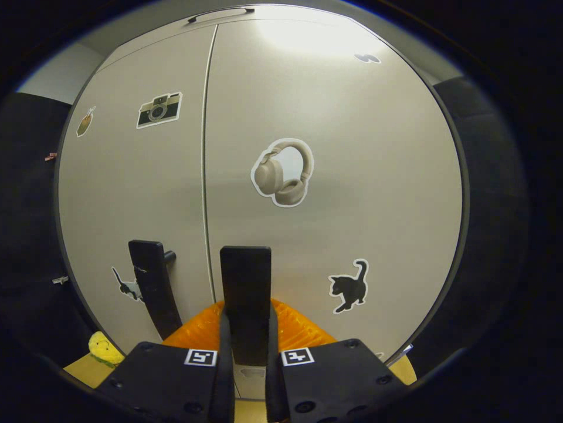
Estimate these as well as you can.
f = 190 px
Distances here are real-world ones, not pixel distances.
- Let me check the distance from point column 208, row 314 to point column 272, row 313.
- 1.7 in
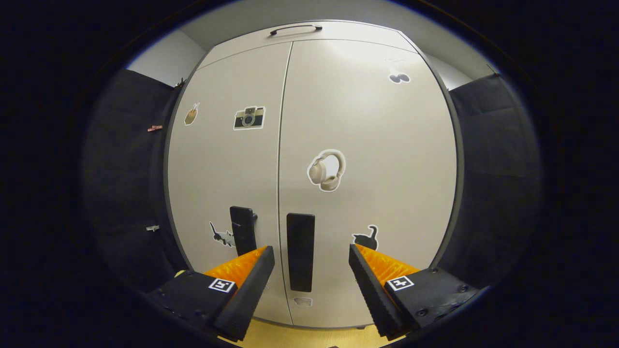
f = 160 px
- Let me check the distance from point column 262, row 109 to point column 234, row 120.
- 1.9 in
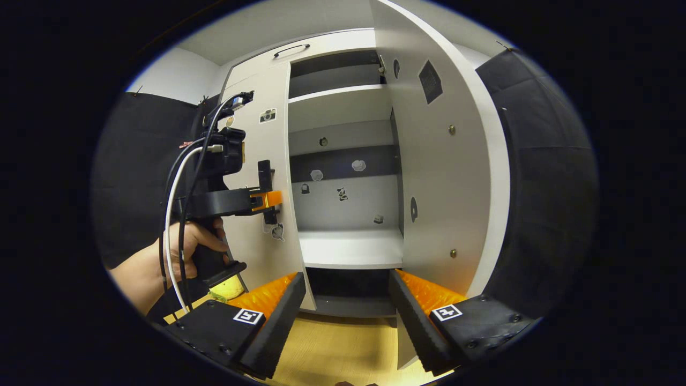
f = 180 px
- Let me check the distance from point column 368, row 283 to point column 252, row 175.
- 20.7 in
